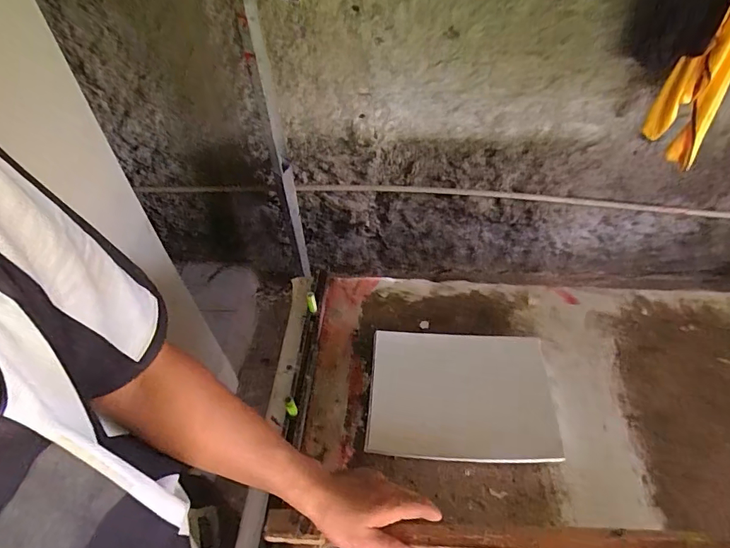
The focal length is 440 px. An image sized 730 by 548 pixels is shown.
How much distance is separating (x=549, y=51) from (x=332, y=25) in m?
0.569

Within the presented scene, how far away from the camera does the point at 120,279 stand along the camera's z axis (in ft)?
1.232

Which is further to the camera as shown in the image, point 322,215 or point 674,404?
point 322,215

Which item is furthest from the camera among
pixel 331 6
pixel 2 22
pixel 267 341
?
pixel 267 341

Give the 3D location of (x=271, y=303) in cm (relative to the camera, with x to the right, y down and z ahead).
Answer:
(-36.8, 11.5, 173.1)

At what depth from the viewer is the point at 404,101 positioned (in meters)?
1.268

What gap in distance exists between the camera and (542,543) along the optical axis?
1.545 ft

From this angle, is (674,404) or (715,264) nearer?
(674,404)

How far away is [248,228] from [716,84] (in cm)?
142.7

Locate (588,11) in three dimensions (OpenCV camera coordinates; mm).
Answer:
(552, -646, 1087)

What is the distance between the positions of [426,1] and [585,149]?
680 mm

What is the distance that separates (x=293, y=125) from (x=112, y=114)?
0.528 meters

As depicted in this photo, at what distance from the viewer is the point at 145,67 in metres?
1.208

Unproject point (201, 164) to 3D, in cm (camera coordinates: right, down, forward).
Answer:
(-53.1, -35.5, 143.0)

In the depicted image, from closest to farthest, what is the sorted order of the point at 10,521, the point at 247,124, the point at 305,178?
the point at 10,521, the point at 247,124, the point at 305,178

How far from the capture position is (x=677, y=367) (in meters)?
0.688

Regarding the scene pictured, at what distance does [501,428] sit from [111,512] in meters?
0.490

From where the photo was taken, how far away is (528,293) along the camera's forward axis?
0.801m

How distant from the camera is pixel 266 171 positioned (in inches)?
55.77

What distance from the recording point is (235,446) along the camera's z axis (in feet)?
1.490

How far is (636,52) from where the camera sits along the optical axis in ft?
3.778

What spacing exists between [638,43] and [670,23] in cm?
7.4
